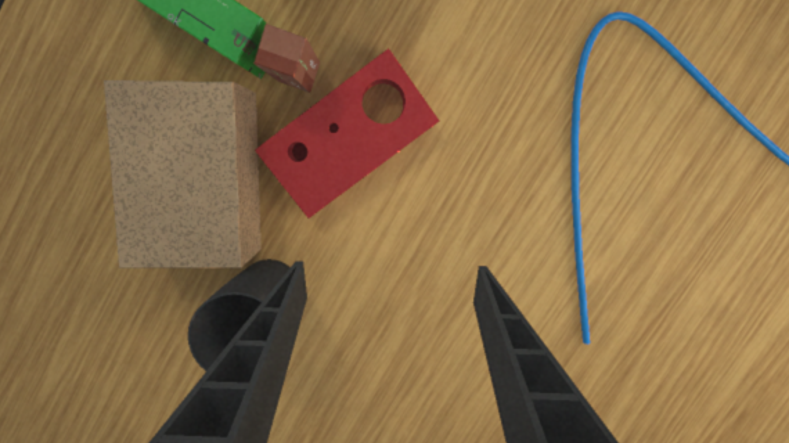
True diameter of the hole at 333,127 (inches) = 0.3 in
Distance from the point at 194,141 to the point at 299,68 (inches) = 3.0 in
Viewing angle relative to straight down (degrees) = 12°
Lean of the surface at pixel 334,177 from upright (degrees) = 90°
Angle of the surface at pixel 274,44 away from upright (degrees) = 90°
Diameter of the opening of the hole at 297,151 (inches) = 0.5 in
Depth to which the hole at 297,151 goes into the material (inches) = 0.6 in
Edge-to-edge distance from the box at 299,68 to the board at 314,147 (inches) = 0.4 in
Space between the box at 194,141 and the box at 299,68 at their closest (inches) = 0.7 in
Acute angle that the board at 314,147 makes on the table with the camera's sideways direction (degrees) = 36°
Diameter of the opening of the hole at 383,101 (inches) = 1.1 in
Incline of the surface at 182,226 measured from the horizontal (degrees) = 0°
